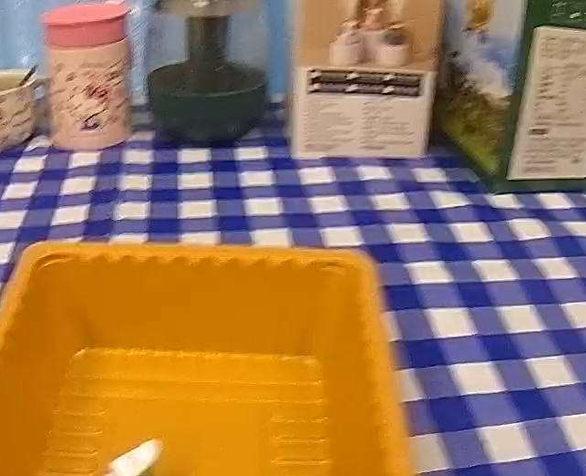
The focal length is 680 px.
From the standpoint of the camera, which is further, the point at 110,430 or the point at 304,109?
the point at 304,109

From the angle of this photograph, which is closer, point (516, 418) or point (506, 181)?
point (516, 418)

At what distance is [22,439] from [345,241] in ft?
0.991

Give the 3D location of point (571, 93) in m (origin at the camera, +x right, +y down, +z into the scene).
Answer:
(0.256, -0.140, 0.585)

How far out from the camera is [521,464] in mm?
360

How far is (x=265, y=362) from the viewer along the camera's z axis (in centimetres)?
42.3

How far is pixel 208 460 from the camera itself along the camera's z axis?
1.161ft

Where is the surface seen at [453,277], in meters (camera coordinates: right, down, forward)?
(0.122, 0.029, 0.506)

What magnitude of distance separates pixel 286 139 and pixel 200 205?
0.518 feet

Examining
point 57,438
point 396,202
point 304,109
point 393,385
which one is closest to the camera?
point 393,385

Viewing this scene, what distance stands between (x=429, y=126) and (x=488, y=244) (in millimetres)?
233

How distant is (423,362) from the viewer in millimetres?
430

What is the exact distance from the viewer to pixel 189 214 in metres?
0.567

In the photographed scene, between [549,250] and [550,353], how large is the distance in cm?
13.3

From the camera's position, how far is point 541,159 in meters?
0.617

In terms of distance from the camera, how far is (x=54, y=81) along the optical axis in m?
0.646

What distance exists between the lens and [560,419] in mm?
390

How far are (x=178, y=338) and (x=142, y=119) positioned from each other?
387 mm

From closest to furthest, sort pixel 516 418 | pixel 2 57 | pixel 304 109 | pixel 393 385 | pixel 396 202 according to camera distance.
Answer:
pixel 393 385
pixel 516 418
pixel 396 202
pixel 304 109
pixel 2 57

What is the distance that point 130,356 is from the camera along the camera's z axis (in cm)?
42.0

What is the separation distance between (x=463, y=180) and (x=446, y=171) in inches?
0.77

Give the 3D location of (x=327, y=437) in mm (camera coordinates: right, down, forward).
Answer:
(20, 112, 373)

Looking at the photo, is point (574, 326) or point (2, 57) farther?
point (2, 57)
